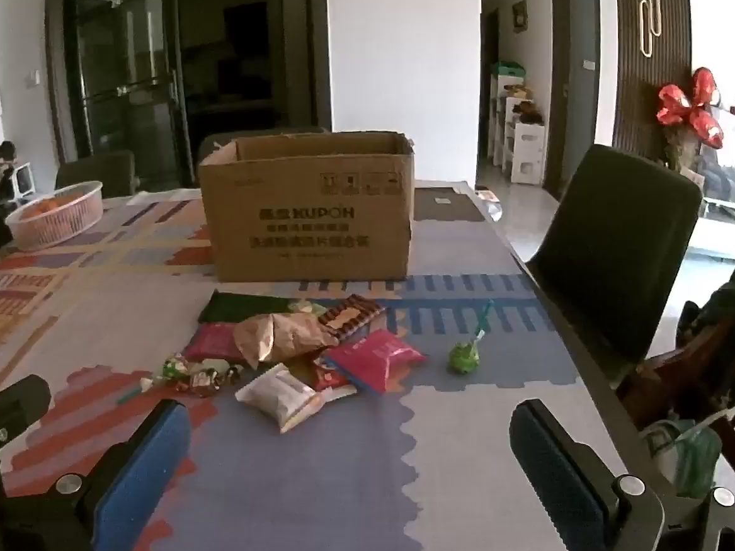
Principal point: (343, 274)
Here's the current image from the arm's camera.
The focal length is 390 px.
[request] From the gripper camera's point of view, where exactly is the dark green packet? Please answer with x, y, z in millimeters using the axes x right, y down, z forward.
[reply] [-125, 25, 392]
